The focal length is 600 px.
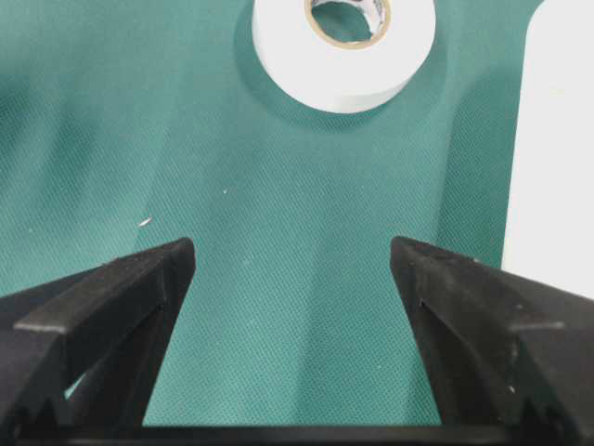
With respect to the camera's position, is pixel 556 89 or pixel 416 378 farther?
pixel 556 89

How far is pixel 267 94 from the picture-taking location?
0.255 meters

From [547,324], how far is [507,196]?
18.3 cm

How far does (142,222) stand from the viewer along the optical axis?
0.772ft

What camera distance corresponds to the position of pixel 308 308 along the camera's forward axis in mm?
237

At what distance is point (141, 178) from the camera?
0.785 feet

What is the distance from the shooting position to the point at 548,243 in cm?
25.7

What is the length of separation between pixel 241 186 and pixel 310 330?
0.209ft

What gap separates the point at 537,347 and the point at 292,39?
0.188 meters

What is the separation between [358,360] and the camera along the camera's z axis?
236 mm

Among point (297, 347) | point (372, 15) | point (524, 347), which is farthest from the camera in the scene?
point (372, 15)

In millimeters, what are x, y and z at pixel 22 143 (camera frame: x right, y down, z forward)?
(-106, -34, 235)

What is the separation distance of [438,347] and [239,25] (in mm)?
183

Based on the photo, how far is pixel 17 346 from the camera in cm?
8.3

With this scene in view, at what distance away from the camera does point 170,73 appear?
251mm

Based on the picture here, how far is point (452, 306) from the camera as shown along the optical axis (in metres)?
0.111

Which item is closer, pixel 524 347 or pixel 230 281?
pixel 524 347

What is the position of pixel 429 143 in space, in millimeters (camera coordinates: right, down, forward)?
(59, -38, 261)

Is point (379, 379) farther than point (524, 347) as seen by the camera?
Yes

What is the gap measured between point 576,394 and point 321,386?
161 millimetres

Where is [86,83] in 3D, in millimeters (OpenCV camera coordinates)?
(-84, -60, 245)

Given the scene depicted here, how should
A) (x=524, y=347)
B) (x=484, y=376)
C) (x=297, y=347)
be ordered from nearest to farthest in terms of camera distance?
(x=524, y=347) < (x=484, y=376) < (x=297, y=347)

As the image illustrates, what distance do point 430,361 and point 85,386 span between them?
0.071 metres
